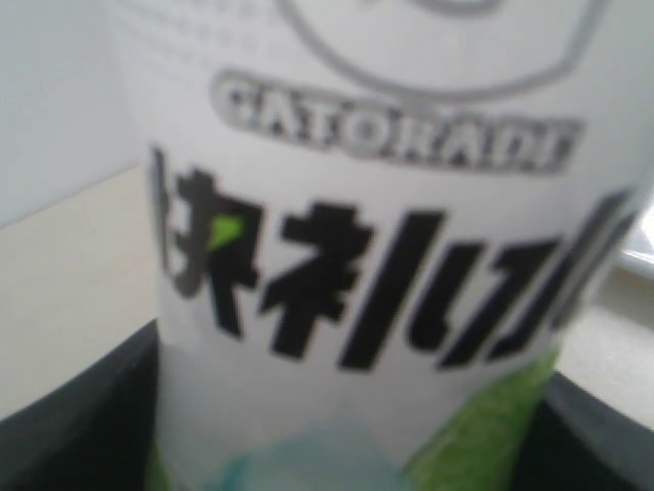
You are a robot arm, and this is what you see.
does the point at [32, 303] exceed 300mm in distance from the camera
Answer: no
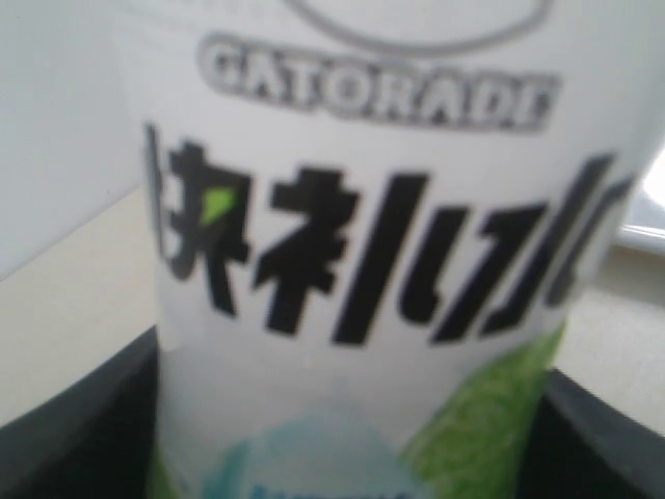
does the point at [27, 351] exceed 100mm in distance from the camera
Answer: yes
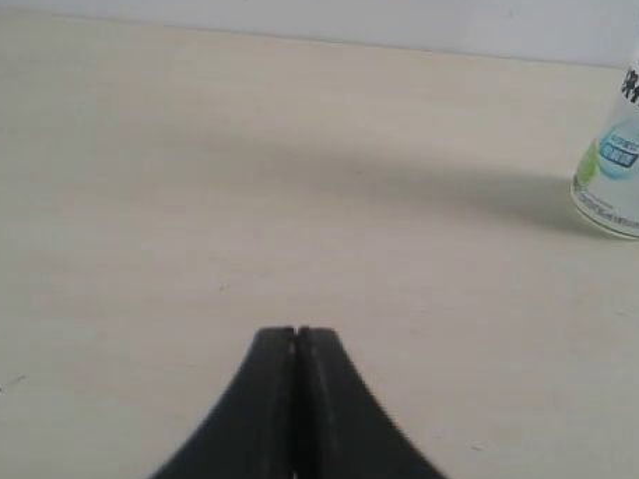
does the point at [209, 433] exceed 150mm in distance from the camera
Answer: no
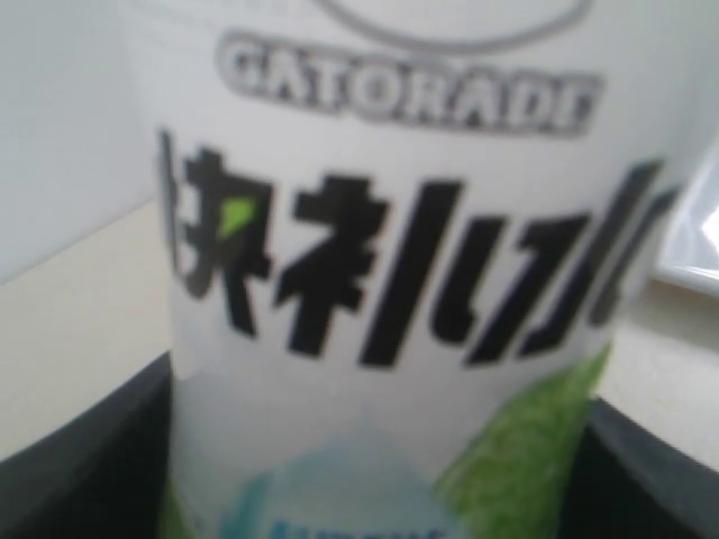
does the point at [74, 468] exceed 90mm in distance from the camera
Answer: no
